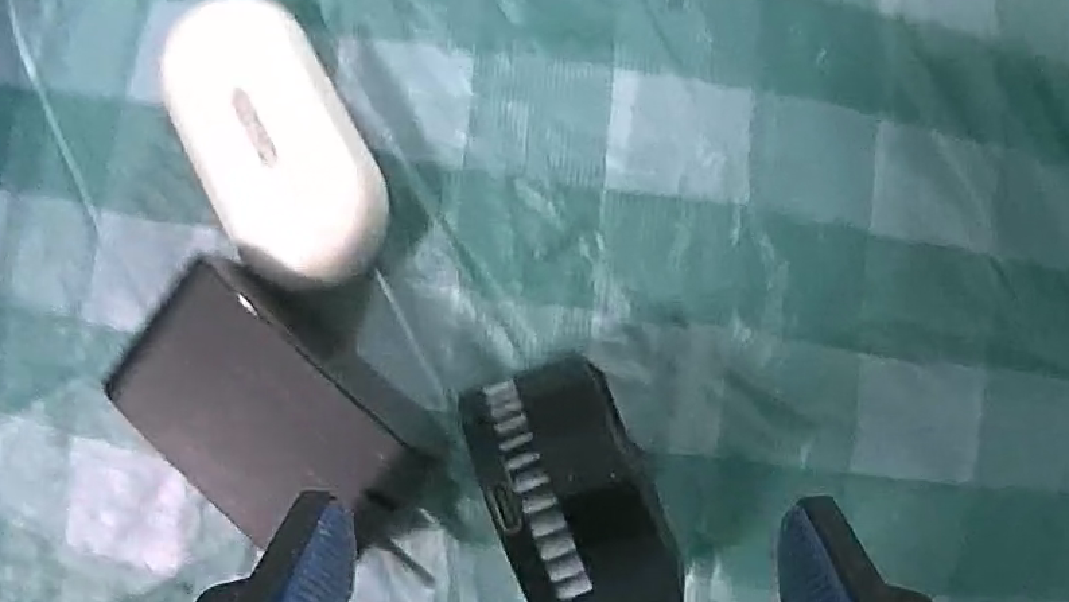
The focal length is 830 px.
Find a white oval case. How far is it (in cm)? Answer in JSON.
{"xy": [275, 140], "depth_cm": 17.0}
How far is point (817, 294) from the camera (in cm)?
19.5
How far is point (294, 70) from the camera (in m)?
0.172
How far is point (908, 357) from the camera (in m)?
0.195
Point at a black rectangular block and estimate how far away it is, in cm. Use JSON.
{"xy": [255, 404], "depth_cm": 15.3}
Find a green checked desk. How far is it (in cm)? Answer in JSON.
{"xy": [866, 263], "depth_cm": 19.6}
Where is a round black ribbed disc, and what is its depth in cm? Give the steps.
Position in the image: (570, 494)
Edges: (498, 538), (649, 476)
Span in the image = sqrt((649 - 498)^2 + (538 - 476)^2) = 163 px
Real span ≈ 2.7 cm
Depth = focal length * real span / span in the image = 830 * 2.7 / 163 = 13.7 cm
